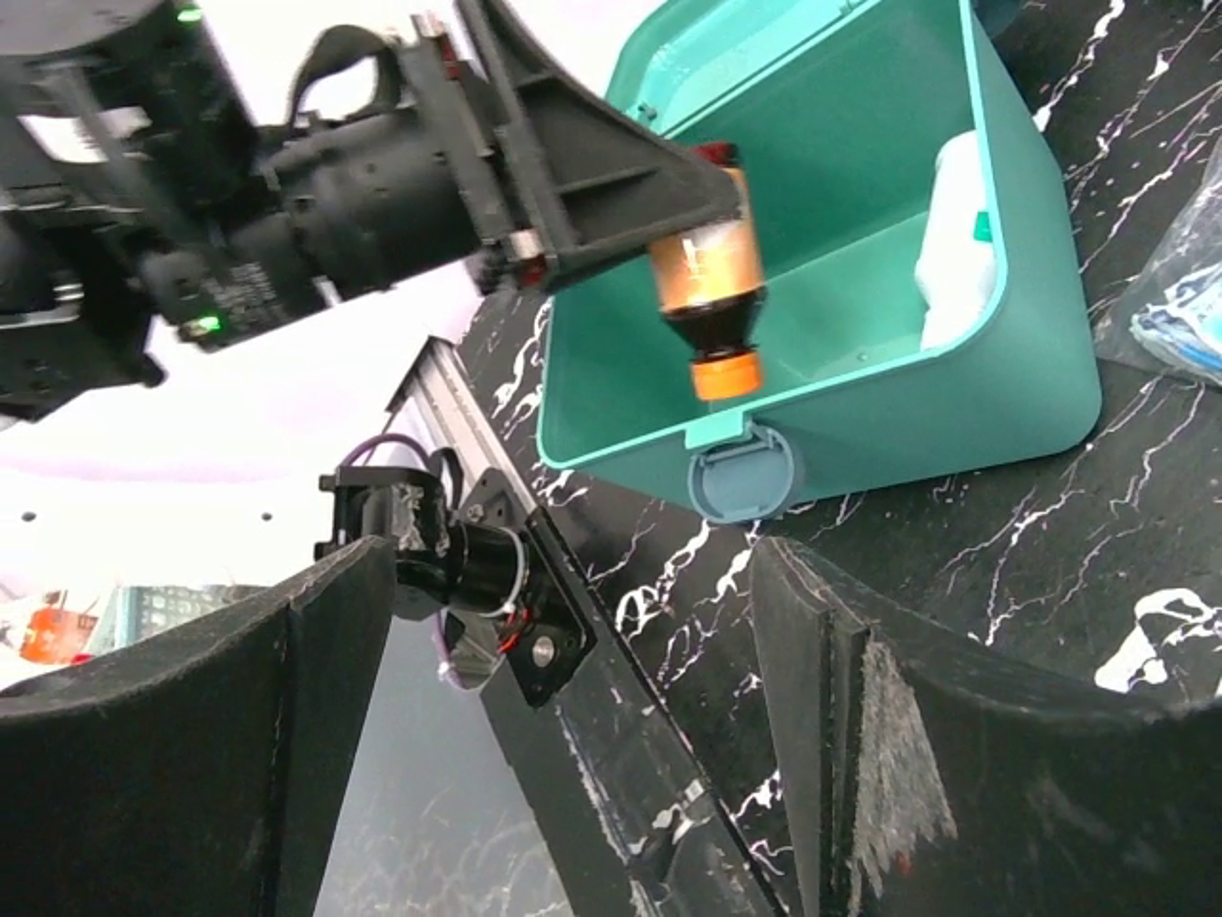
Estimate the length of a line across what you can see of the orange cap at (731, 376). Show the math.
Real size ≈ 2.7 cm
Opposite edges: (696, 383), (759, 371)
Size in pixels = √((759 − 696)² + (383 − 371)²) = 64 px
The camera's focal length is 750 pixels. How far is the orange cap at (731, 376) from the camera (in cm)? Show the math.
Distance = focal length × real size / size in pixels = 750 × 2.7 / 64 = 31.6 cm
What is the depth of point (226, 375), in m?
0.69
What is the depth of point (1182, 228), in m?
0.28
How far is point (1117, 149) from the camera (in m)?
0.32
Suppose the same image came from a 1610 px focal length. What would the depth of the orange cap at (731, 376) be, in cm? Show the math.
Distance = focal length × real size / size in pixels = 1610 × 2.7 / 64 = 67.9 cm
